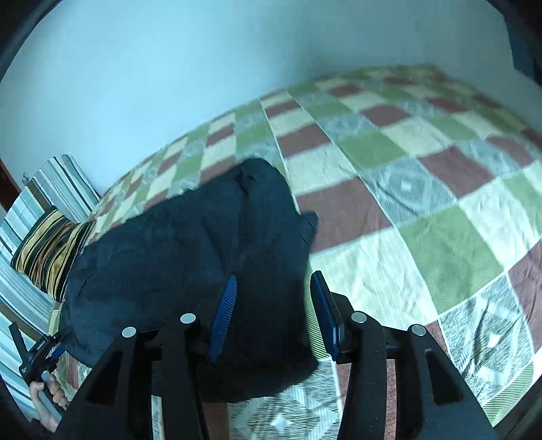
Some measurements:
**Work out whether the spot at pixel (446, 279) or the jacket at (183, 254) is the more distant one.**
the jacket at (183, 254)

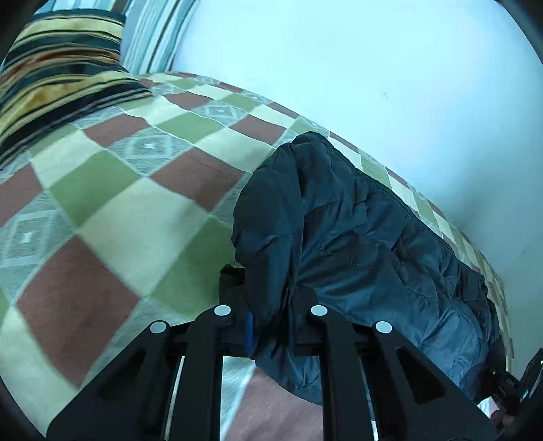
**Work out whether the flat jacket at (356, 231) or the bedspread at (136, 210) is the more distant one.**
the flat jacket

